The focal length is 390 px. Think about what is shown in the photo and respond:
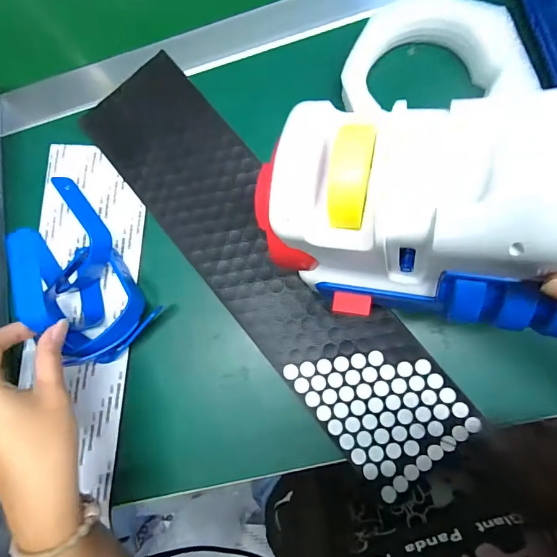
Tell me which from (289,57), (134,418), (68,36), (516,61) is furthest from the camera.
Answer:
(68,36)

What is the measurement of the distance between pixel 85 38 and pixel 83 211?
0.668 meters

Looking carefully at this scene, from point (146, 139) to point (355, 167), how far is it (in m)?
0.229

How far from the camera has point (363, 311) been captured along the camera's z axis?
25.4cm

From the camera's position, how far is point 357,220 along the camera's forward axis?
0.194 meters

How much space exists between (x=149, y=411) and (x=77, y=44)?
0.780 m

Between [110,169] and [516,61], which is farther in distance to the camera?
[110,169]

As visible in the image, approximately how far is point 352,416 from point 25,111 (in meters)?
0.415

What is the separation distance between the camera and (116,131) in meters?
0.344

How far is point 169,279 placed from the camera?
336 millimetres

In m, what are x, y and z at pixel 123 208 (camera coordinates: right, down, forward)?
(-0.136, -0.062, 0.344)

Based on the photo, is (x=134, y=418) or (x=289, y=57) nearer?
(x=134, y=418)

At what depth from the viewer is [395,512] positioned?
1.014ft

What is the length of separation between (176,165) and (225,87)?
0.389 ft

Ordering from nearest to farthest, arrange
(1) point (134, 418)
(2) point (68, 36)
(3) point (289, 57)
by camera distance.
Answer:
1. (1) point (134, 418)
2. (3) point (289, 57)
3. (2) point (68, 36)

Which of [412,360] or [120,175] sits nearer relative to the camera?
[412,360]

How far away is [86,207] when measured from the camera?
31.0cm

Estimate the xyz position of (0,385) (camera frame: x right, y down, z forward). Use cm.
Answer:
(-16.4, 6.3, 23.1)

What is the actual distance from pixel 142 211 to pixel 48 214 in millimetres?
91

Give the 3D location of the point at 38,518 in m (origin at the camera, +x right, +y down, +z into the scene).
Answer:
(-0.138, 0.138, 0.226)

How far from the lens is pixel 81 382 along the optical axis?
0.337 m

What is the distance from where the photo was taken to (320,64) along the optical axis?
38.5cm

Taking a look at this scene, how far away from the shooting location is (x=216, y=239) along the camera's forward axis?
1.100ft
